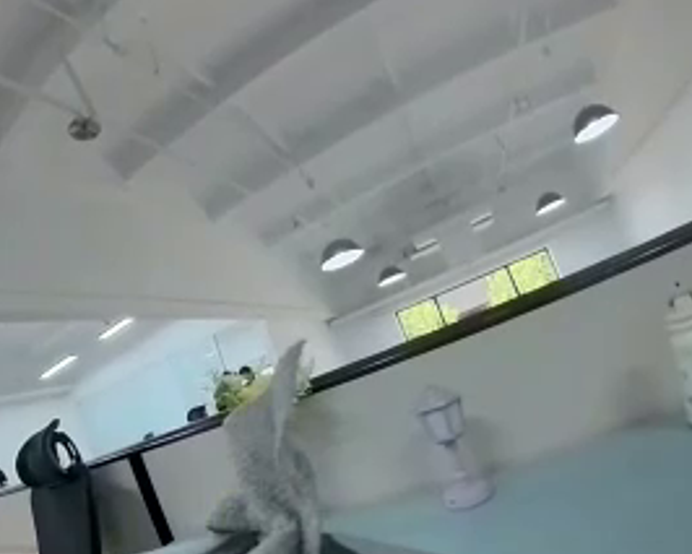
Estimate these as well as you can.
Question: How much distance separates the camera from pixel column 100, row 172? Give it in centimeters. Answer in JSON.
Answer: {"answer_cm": 325.6}

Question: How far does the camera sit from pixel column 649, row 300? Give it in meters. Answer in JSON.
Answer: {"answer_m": 0.575}

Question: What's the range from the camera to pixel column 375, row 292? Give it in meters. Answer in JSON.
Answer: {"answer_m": 5.995}

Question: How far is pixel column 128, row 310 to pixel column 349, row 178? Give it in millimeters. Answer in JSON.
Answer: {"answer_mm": 3286}

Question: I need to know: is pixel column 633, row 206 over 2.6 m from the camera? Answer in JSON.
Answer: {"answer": true}

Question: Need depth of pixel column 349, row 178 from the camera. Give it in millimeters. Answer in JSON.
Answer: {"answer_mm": 5242}

